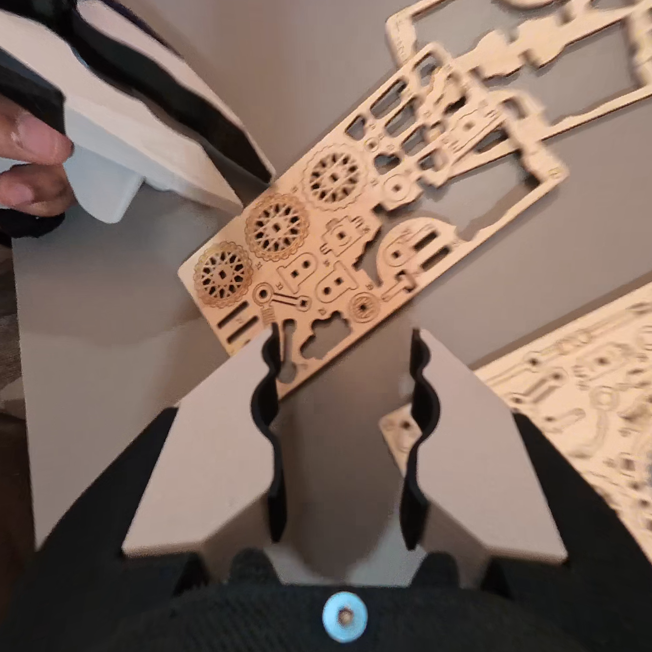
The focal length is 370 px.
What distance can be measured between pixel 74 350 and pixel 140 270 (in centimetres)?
5.9

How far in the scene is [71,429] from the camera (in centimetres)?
20.6

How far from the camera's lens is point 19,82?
13.5 centimetres

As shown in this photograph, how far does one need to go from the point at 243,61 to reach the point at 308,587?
0.822ft

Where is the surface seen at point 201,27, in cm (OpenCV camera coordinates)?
(-6.8, -16.5, 23.4)

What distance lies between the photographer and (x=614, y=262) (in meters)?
0.147

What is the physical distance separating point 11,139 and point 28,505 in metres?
0.195

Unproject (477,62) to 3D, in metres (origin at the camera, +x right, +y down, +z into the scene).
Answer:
(0.071, -0.117, 0.178)

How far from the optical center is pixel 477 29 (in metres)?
0.184

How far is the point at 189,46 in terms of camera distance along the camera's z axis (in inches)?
9.22

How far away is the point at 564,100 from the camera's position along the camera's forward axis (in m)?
0.166

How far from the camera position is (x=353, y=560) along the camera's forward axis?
15.1 cm

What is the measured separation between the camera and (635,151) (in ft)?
0.502

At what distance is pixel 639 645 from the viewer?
0.142 ft

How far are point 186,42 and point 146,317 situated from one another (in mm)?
159

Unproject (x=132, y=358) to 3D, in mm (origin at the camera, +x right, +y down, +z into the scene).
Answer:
(-102, 20, 204)
